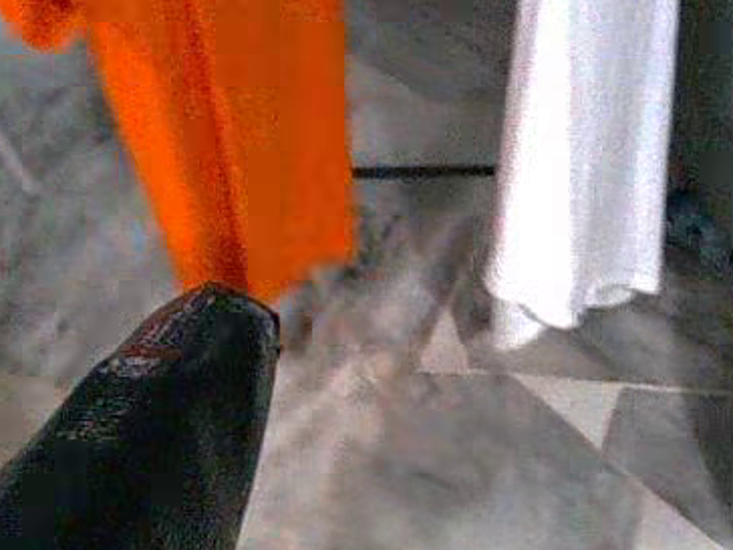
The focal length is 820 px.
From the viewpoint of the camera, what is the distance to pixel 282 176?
837 millimetres

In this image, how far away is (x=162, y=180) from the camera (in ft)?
2.263

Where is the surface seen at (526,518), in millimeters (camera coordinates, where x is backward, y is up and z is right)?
(-830, -255, 168)

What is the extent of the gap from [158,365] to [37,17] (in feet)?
1.778

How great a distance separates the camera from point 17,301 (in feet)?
3.615

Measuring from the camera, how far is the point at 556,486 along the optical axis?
854 mm

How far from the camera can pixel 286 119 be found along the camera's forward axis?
81.3 centimetres

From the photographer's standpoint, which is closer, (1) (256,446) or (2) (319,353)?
(1) (256,446)

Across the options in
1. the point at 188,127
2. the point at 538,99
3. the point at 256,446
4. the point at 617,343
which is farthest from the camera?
the point at 617,343

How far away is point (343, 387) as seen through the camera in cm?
96.7

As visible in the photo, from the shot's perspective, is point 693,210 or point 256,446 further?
point 693,210

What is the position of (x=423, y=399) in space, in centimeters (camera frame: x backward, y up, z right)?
(-94.6, -14.6, 6.9)

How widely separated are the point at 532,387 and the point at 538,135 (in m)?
0.419

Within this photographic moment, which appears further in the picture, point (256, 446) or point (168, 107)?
point (168, 107)

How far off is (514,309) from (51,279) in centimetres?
66.7

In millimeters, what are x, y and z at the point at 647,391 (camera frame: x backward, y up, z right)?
(-927, -138, 333)

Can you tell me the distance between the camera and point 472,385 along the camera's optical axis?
95.4 centimetres

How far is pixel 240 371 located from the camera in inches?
3.41

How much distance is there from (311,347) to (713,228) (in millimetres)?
543

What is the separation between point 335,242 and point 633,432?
40.5cm

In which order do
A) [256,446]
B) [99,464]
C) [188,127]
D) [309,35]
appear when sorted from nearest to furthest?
1. [99,464]
2. [256,446]
3. [188,127]
4. [309,35]

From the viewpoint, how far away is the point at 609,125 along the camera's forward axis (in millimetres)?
677
